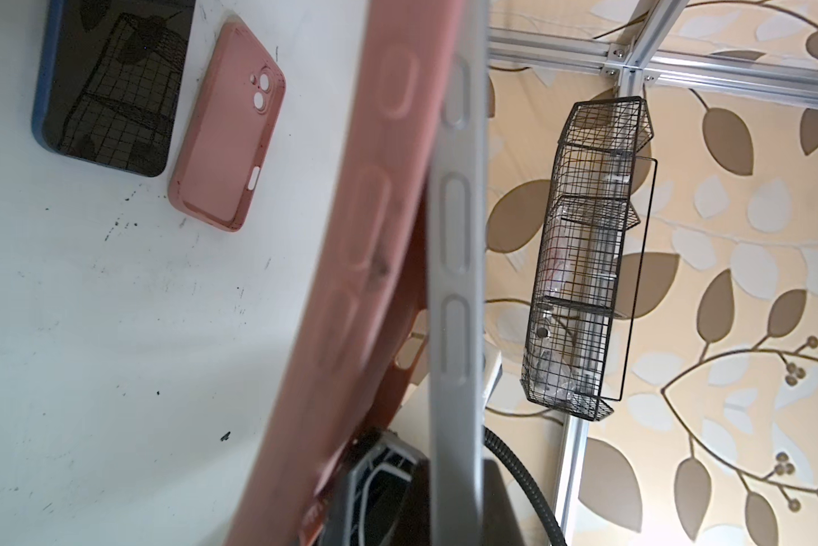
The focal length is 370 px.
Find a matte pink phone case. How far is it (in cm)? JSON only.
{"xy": [229, 134], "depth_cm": 31.2}
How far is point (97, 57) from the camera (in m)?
0.206
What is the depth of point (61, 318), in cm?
21.8
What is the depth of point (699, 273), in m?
0.588
